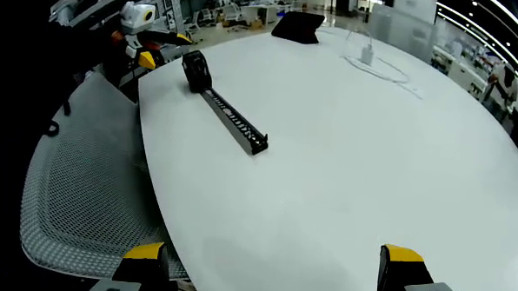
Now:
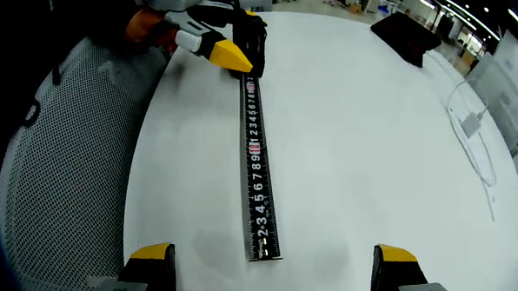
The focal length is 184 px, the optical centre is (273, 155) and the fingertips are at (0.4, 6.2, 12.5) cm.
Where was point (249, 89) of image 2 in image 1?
[210, 94]
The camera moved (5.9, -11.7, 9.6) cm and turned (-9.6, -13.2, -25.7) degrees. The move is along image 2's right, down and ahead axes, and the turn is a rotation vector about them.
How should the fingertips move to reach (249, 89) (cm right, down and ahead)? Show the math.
In image 1: (210, 94)
Lens distortion: small
Without the rotation = (210, 94) rotated by (9.6, 13.2, 25.7) degrees = (291, 48)
Shift in x = 291 − 249 = 42 px
Pixels from centre = 291 − 273 = 18 px
Depth = (focal length × move right − pixels from centre × move ahead) / shift = (184 × 5.9 − 18 × 9.6) / 42 = (1085.6 − 172.8) / 42 = 912.8 / 42 = 21.7 cm
Right of the camera ≈ -3.0 cm
Down from the camera ≈ -8.2 cm
Offset = (right, down, depth) − fingertips = (-3.0, -8.2, 21.7) − (0.4, 6.2, 12.5) = (-3.4, -14.4, 9.2) cm
If I closed now, would that point be between the fingertips? no
